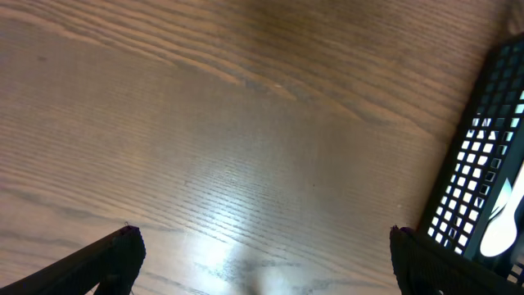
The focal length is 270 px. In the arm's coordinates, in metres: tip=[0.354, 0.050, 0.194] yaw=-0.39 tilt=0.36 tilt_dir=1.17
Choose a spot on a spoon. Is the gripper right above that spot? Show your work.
Spoon: pixel (499, 238)
Where the gripper would land: (261, 160)
Offset right in the image ≈ 0.268 m
Offset up in the image ≈ -0.084 m
Image right, in the arm's axes = (cos(yaw), sin(yaw)) = (cos(-0.39), sin(-0.39)) = (0.925, -0.380)
Image up, in the arm's axes = (-sin(yaw), cos(yaw)) = (0.380, 0.925)
Move = offset right × image right + offset up × image up = 0.268 × (0.925, -0.380) + (-0.084) × (0.380, 0.925) = (0.216, -0.180) m
New position = tip + move = (0.354, 0.050) + (0.216, -0.180) = (0.570, -0.130) m
Length of the move = √(0.216² + (-0.180)²) = 0.281 m
Lined up (within 0.02 m)? 0.281 ≥ 0.02, so no
